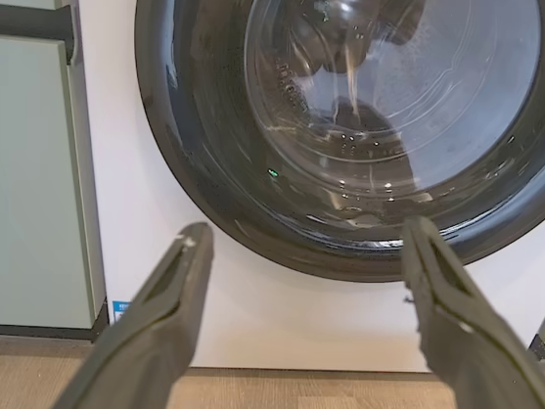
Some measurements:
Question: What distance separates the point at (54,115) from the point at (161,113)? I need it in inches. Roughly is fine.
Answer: approx. 5 inches

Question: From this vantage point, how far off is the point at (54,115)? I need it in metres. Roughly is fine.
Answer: approx. 0.50 metres

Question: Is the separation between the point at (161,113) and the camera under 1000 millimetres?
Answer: yes

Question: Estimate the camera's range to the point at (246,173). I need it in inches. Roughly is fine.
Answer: approx. 20 inches

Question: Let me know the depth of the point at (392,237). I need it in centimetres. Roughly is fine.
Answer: approx. 54 centimetres

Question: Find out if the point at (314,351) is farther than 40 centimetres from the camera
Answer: yes

